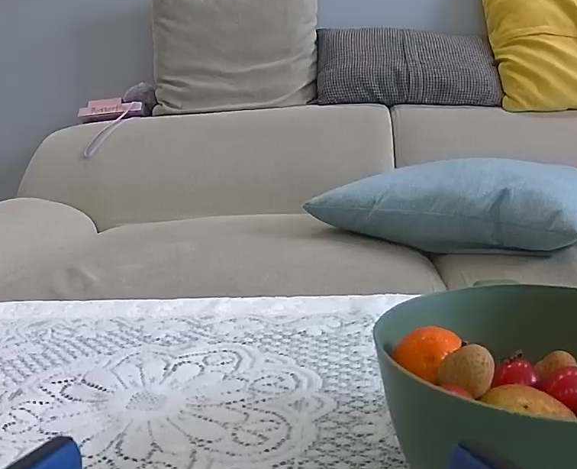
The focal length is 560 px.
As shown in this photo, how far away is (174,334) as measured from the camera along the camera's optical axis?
1.789ft

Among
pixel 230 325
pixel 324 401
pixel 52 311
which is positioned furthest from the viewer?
pixel 52 311

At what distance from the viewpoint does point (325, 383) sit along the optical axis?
42.1cm

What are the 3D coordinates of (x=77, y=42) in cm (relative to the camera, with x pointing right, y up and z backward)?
(-63.9, 60.9, -161.9)

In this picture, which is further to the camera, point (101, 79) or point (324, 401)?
point (101, 79)

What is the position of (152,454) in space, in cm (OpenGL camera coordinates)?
(-8.3, -13.3, -32.4)

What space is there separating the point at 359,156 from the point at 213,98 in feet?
1.364

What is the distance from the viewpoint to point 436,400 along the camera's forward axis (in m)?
0.218

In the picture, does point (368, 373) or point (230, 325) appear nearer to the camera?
point (368, 373)

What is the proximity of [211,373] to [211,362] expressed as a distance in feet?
0.080

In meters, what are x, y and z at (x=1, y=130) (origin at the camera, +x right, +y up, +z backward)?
(-0.924, 0.360, -1.678)

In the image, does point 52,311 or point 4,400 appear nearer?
point 4,400

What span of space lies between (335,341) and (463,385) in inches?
10.31

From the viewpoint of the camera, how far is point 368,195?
91.4 cm

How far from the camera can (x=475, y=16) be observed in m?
1.507

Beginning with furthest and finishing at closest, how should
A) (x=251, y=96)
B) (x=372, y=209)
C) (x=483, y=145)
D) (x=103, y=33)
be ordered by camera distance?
1. (x=103, y=33)
2. (x=251, y=96)
3. (x=483, y=145)
4. (x=372, y=209)

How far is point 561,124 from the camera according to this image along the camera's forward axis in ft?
4.445

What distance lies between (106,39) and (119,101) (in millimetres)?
231

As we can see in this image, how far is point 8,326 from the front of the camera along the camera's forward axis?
0.596m

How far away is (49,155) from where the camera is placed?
147.6cm

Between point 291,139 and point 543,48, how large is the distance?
28.47 inches

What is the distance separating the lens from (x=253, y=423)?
0.362 meters

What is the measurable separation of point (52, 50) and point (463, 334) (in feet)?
5.461
